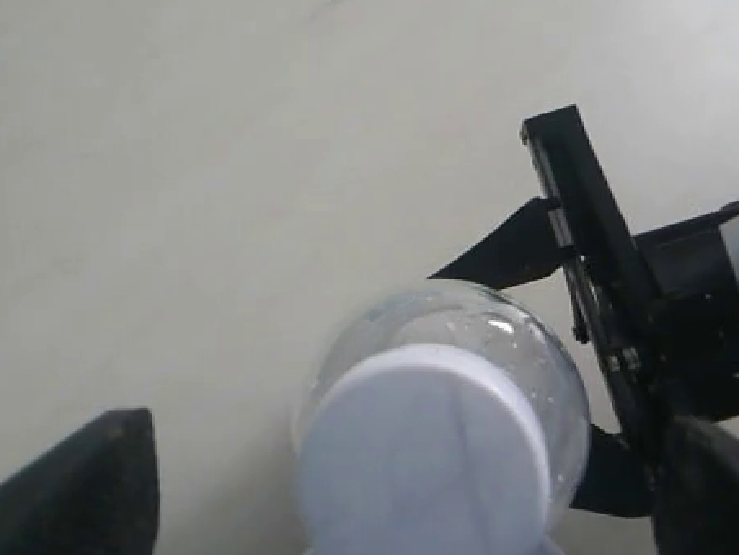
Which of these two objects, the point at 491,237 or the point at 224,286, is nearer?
the point at 491,237

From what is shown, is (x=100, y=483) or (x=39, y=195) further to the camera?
(x=39, y=195)

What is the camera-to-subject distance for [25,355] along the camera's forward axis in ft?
1.092

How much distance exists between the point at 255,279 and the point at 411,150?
9.4cm

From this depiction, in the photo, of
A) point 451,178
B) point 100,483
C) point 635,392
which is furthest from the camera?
point 451,178

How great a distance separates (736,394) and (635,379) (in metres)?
0.027

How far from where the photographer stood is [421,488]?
0.363 ft

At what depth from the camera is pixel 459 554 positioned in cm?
11.0

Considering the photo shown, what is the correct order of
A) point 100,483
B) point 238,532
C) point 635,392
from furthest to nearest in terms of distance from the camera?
point 238,532 > point 635,392 > point 100,483

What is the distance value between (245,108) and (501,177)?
12.3 centimetres

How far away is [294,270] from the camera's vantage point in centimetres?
35.3

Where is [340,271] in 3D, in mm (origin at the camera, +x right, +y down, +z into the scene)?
(-13, -3, 354)

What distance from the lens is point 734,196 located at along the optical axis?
38.2 centimetres

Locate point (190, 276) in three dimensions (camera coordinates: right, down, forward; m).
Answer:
(-0.076, 0.000, 0.347)

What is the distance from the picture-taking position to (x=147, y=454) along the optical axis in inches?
4.59

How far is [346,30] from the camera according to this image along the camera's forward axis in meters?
0.387

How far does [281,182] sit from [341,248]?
0.041 metres

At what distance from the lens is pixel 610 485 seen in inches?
8.94

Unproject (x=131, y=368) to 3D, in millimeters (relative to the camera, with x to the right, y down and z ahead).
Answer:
(-97, 37, 335)

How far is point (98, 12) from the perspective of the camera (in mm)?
378

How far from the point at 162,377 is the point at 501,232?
0.161 m

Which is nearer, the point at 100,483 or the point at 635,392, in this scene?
the point at 100,483

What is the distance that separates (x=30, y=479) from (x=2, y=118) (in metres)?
0.304
